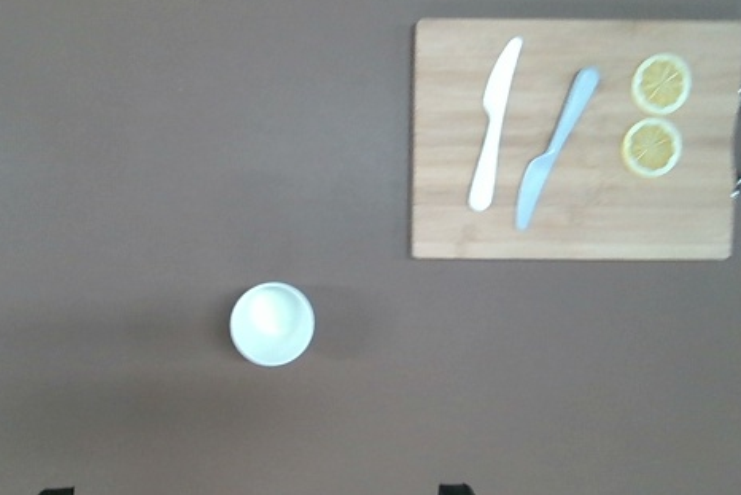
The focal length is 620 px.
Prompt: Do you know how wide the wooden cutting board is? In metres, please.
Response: 0.331

